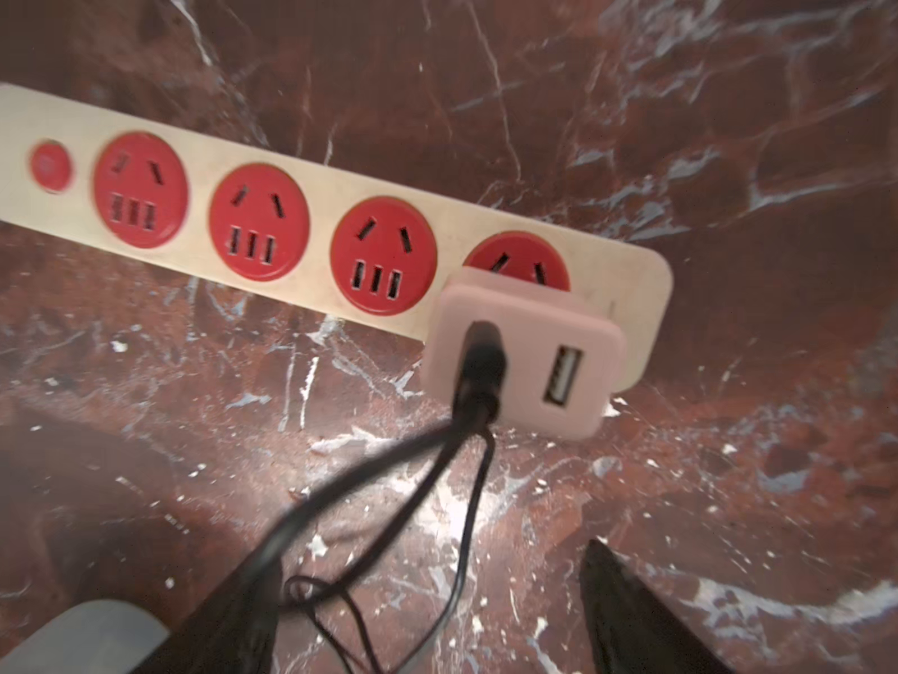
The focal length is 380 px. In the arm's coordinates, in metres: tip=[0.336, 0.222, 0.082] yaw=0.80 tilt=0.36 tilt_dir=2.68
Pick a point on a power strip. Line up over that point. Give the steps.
Power strip: pixel (618, 274)
Spot straight below the gripper: (449, 443)
Error right in the picture ≈ 0.055 m
Error up in the picture ≈ 0.067 m
Picture right, in the arm's axes = (cos(yaw), sin(yaw)) = (cos(0.80), sin(0.80)) = (0.697, 0.717)
Picture up, in the arm's axes = (-sin(yaw), cos(yaw)) = (-0.717, 0.697)
Move = error right × picture right + error up × picture up = 0.055 × (0.697, 0.717) + 0.067 × (-0.717, 0.697) = (-0.010, 0.086) m
New position = tip + move = (0.336, 0.222) + (-0.010, 0.086) = (0.326, 0.308) m
Length of the move = √((-0.010)² + 0.086²) = 0.087 m
Lined up to begin with (within 0.02 m)? 0.087 ≥ 0.02, so no
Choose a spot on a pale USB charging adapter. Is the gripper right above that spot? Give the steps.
Pale USB charging adapter: pixel (566, 345)
Spot straight below the gripper: (449, 443)
Error right in the picture ≈ 0.028 m
Error up in the picture ≈ 0.052 m
Picture right, in the arm's axes = (cos(yaw), sin(yaw)) = (cos(0.80), sin(0.80)) = (0.697, 0.717)
Picture up, in the arm's axes = (-sin(yaw), cos(yaw)) = (-0.717, 0.697)
Move = error right × picture right + error up × picture up = 0.028 × (0.697, 0.717) + 0.052 × (-0.717, 0.697) = (-0.018, 0.056) m
New position = tip + move = (0.336, 0.222) + (-0.018, 0.056) = (0.318, 0.278) m
Length of the move = √((-0.018)² + 0.056²) = 0.059 m
Lined up (within 0.02 m)? 0.059 ≥ 0.02, so no
